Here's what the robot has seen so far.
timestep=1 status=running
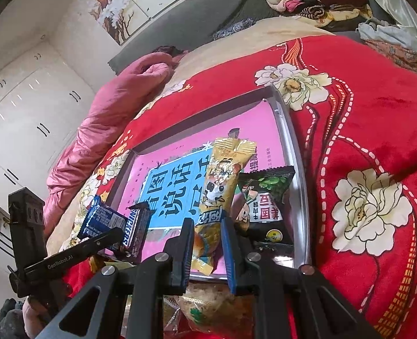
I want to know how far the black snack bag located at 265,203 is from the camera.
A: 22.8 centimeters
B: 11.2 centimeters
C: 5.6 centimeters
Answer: B: 11.2 centimeters
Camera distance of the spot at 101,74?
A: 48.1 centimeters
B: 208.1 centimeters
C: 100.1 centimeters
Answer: B: 208.1 centimeters
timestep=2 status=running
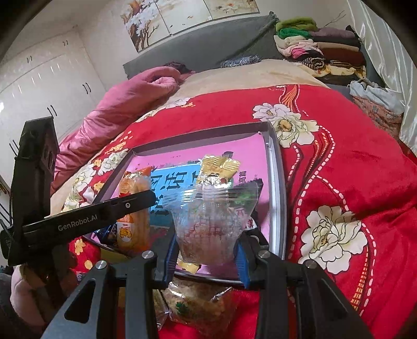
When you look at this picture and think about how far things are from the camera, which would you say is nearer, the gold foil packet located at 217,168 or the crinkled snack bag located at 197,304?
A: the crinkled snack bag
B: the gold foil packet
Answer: A: the crinkled snack bag
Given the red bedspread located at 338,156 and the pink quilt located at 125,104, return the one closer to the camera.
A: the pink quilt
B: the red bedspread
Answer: B: the red bedspread
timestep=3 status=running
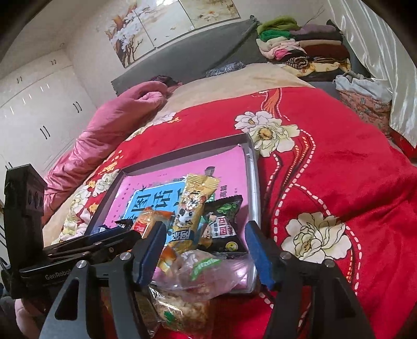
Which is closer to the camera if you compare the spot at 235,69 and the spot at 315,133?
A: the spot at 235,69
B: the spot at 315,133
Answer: B: the spot at 315,133
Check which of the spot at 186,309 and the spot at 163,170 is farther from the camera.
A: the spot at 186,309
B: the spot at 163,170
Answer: B: the spot at 163,170
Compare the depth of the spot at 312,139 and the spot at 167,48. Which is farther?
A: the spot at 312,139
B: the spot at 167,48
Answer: B: the spot at 167,48
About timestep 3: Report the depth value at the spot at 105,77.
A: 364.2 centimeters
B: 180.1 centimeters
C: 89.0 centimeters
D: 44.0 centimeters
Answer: B: 180.1 centimeters
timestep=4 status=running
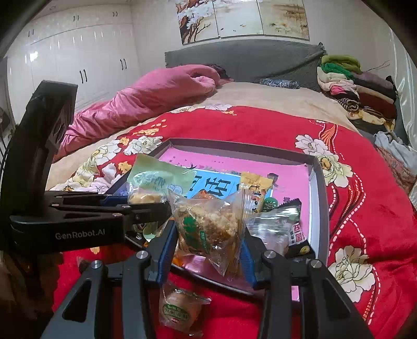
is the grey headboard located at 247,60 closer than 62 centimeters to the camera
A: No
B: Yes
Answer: A: No
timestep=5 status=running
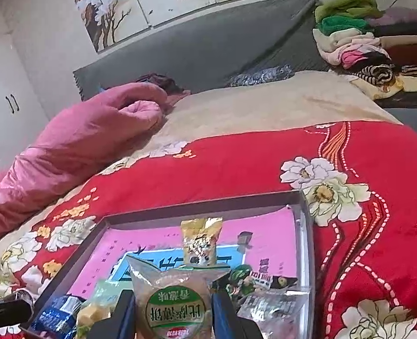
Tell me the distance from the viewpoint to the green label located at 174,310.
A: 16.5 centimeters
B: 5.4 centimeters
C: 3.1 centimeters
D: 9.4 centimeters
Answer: D: 9.4 centimeters
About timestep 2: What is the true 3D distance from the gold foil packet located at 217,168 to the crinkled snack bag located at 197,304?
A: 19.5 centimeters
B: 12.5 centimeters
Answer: B: 12.5 centimeters
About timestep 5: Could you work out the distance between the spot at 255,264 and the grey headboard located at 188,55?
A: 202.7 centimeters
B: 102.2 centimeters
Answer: A: 202.7 centimeters
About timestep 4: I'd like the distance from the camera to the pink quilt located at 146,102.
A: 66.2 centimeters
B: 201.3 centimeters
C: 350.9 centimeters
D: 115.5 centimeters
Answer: A: 66.2 centimeters
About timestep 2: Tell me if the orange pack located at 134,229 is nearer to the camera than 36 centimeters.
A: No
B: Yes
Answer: B: Yes
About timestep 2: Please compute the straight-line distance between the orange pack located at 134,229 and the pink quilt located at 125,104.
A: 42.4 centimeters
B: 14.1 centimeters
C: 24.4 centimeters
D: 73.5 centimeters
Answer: D: 73.5 centimeters
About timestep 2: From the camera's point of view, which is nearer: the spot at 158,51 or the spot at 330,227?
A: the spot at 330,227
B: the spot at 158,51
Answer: A: the spot at 330,227
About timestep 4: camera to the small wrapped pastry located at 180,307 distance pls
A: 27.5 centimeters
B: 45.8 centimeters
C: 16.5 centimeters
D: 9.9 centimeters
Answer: D: 9.9 centimeters
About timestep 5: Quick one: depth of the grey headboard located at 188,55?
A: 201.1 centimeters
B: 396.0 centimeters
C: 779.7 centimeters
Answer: A: 201.1 centimeters
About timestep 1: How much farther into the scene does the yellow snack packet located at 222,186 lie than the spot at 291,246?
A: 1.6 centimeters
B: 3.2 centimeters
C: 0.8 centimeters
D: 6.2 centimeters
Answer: B: 3.2 centimeters
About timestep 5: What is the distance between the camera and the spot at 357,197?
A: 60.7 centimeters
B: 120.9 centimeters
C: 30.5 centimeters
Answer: C: 30.5 centimeters
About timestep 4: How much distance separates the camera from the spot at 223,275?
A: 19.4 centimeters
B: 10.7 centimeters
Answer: B: 10.7 centimeters
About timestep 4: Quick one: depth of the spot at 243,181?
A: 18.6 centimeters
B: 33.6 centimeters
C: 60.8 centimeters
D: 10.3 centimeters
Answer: A: 18.6 centimeters
